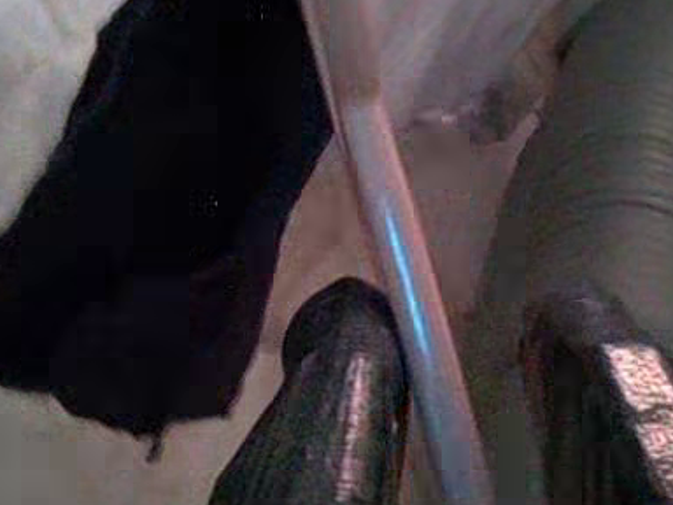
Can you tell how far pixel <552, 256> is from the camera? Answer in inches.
23.9 inches
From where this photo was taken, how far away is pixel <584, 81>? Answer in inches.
30.5 inches
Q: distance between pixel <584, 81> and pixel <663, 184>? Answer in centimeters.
20.8 centimeters
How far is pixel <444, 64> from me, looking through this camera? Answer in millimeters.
889 millimeters
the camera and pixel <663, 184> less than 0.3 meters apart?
No
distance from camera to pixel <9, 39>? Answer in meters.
0.895 meters
